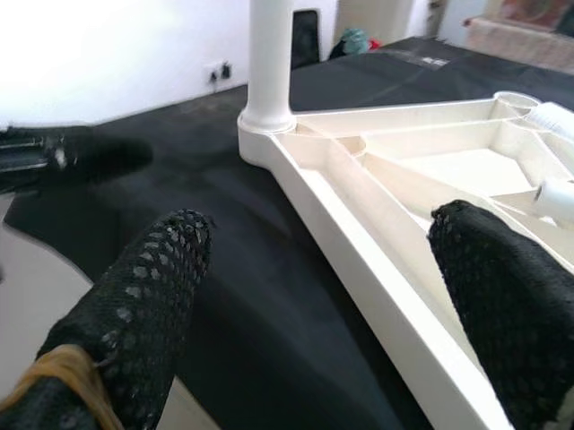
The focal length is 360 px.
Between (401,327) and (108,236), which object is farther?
(108,236)

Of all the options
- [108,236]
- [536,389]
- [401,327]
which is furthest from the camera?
[108,236]

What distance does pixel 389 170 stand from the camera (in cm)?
27.8

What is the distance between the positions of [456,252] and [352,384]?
107 mm

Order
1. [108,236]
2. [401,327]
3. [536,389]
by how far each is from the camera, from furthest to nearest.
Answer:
[108,236] > [401,327] > [536,389]

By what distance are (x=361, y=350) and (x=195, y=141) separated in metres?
0.272

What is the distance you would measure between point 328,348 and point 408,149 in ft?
0.757

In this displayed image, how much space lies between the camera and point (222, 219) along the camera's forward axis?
10.35 inches

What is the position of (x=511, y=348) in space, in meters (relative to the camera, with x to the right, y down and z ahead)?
(0.040, 0.025, 0.065)

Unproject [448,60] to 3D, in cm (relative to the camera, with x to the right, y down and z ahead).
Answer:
(32.7, -30.8, 73.1)

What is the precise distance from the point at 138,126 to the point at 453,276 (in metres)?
0.395

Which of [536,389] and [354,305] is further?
[354,305]

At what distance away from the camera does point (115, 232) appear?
254 mm

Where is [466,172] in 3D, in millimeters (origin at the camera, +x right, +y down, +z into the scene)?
(163, -36, 328)

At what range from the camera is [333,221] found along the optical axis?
21.5cm

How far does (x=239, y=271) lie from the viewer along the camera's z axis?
22.1 cm

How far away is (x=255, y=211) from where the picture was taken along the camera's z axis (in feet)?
0.886

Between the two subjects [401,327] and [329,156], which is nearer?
[401,327]

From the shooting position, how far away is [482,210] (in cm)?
9.0

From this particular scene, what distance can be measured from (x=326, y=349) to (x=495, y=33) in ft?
3.775

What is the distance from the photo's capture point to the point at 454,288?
0.085 metres

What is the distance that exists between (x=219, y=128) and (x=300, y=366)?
11.58 inches

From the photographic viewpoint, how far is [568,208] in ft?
0.712
